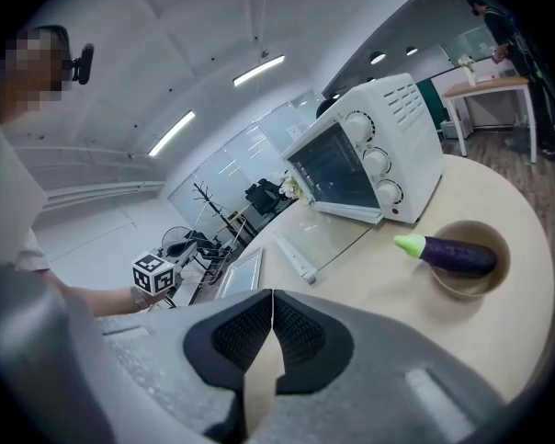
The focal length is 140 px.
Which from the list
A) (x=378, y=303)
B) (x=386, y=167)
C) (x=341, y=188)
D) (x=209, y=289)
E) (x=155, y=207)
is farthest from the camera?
(x=155, y=207)

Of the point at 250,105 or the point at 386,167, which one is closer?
the point at 386,167

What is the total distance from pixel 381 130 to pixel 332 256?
27.3cm

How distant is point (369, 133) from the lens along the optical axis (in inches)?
6.83

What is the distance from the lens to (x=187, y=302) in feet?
7.62

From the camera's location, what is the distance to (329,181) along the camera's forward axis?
0.41m

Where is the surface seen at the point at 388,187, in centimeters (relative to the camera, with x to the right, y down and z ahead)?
(19.7, -6.0, 20.8)

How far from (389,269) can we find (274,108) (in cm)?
441.4

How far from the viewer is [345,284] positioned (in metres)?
0.24

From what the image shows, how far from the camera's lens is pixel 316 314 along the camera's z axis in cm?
6.8

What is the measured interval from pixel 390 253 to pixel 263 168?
3.75 meters

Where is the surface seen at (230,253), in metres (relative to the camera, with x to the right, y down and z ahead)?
(-1.259, 0.836, 3.537)

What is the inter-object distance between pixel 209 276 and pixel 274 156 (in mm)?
3541

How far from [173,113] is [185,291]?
4.07m

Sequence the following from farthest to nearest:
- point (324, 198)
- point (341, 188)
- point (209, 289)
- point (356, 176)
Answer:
point (209, 289)
point (324, 198)
point (341, 188)
point (356, 176)

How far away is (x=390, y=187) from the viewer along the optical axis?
20.5 centimetres

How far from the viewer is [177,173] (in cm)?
327.1

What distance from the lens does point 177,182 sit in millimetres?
3335

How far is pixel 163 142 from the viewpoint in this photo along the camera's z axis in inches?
82.01

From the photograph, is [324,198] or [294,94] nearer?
[324,198]

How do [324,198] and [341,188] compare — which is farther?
[324,198]

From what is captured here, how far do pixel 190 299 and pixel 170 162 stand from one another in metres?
3.62

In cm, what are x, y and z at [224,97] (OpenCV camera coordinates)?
(-141.4, -339.8, 288.1)
